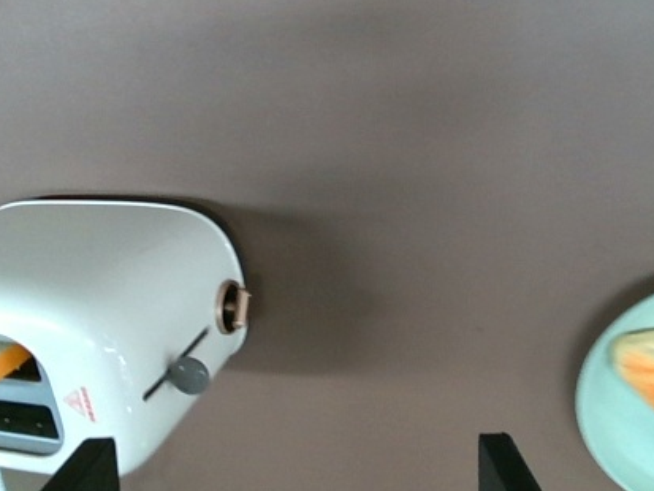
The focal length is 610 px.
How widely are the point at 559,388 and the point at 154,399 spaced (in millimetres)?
280

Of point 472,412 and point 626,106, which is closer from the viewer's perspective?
point 626,106

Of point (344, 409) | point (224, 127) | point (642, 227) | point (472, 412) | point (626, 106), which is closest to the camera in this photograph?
point (626, 106)

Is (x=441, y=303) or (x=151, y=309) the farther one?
(x=441, y=303)

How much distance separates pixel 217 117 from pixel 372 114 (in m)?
0.112

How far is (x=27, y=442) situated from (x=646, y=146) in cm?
41.9

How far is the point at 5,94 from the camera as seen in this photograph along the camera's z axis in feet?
1.543

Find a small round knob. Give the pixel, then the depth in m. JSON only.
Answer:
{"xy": [236, 304], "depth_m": 0.437}

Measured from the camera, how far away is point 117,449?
35.6cm

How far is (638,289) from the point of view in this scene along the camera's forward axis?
392mm

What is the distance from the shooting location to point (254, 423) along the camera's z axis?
21.12 inches

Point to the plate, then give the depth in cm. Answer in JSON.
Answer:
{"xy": [653, 464], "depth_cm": 42.8}

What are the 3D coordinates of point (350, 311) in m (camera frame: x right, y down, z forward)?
(0.018, 0.049, 0.462)

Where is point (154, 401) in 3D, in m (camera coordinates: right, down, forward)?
(-0.100, 0.090, 0.359)

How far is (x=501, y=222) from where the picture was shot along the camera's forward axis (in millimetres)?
401

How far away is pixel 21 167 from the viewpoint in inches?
19.48

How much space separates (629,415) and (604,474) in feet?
0.214

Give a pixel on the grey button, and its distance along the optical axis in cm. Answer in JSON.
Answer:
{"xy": [189, 376], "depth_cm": 36.5}

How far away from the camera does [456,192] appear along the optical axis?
0.401 m

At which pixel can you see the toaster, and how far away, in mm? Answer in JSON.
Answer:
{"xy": [84, 315], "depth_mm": 335}

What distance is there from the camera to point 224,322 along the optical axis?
43.4 cm
